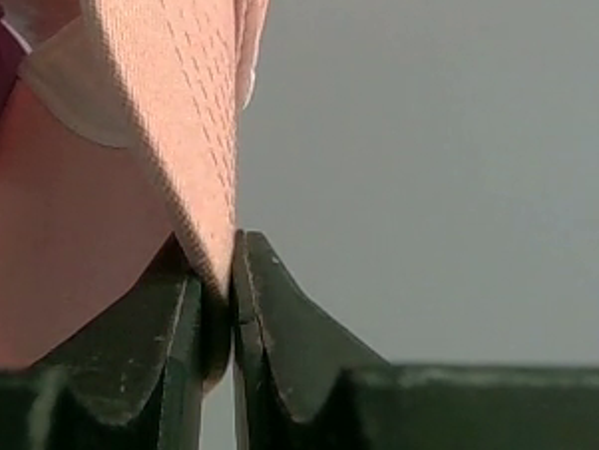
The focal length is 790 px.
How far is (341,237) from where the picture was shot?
1.856 ft

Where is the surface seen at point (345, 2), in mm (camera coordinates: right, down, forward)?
(30, -147, 511)

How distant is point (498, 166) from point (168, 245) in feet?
1.537

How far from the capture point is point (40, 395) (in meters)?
0.038

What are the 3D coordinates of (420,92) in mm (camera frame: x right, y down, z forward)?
(82, -91, 539)

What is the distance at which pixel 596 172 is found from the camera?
57.9cm

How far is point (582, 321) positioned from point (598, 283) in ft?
0.102

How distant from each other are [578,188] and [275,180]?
0.218m

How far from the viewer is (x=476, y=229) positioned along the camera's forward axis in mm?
581

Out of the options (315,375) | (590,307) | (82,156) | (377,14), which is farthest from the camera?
(590,307)

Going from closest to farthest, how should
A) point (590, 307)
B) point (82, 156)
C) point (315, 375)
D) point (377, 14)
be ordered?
1. point (315, 375)
2. point (82, 156)
3. point (377, 14)
4. point (590, 307)

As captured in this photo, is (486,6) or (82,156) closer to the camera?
(82,156)

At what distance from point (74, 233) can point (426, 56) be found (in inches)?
15.04

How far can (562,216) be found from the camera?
1.925 ft

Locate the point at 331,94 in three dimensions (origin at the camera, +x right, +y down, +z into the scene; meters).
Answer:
(0.021, -0.089, 0.530)

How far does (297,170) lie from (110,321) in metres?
0.451

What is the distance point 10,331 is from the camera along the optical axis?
0.632 ft

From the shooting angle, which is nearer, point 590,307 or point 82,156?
point 82,156

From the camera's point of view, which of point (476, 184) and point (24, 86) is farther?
point (476, 184)

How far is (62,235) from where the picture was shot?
0.199 meters

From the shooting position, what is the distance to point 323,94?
529 millimetres

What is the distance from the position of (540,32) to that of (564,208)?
129 millimetres

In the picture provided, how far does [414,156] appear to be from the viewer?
0.555 m
